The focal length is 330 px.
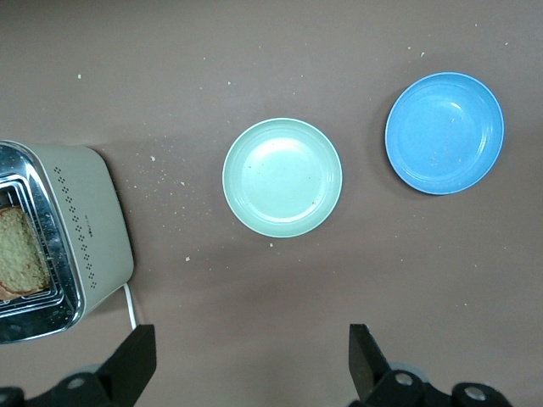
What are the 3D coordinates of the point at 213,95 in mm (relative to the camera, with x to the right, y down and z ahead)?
(-101, -186, 545)

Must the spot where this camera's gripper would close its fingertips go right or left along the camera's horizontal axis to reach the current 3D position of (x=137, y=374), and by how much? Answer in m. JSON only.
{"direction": "left", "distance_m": 0.044}

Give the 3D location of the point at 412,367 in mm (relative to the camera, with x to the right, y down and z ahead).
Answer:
(261, 303, 615)

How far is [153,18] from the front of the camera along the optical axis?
1.727 feet

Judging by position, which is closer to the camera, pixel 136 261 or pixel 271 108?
pixel 271 108

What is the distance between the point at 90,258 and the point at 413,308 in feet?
1.78

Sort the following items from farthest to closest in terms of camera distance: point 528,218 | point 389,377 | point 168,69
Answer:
point 528,218 → point 168,69 → point 389,377

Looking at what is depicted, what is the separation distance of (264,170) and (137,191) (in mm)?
222

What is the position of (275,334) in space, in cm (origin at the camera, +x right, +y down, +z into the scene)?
(0.2, 23.5, 60.6)

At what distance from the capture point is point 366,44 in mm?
534

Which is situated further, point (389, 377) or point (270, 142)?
point (270, 142)

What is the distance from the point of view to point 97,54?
1.751 feet

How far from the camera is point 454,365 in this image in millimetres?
617

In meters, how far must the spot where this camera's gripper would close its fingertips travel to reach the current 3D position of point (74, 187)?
0.39

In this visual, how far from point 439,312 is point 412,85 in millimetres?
406

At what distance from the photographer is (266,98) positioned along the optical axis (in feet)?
1.79

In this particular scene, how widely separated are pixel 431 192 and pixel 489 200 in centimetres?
11.2

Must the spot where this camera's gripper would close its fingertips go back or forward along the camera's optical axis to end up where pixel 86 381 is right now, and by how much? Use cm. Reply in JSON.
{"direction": "back", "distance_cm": 6.1}

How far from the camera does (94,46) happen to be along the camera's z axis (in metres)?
0.53

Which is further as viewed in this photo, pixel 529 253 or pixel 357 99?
pixel 529 253

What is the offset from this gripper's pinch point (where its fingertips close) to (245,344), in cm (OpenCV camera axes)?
(-4.3, 19.3, 44.4)

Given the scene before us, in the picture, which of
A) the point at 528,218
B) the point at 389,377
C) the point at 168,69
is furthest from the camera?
the point at 528,218

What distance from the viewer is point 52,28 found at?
20.77 inches

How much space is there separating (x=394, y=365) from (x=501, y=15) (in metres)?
0.63

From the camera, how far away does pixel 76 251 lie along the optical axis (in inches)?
16.45

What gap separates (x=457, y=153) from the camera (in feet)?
1.82

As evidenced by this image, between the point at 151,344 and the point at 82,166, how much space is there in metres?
0.42
